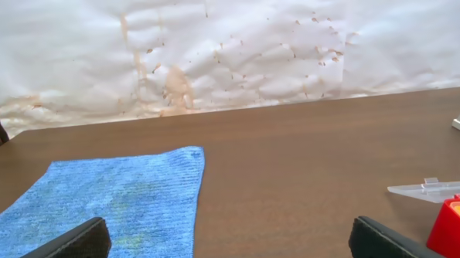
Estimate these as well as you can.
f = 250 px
* **fingertip plane to the cloth located at (114, 208) (inches):** 7.4
* **the cloth located at (114, 208) left-right relation to gripper:** left
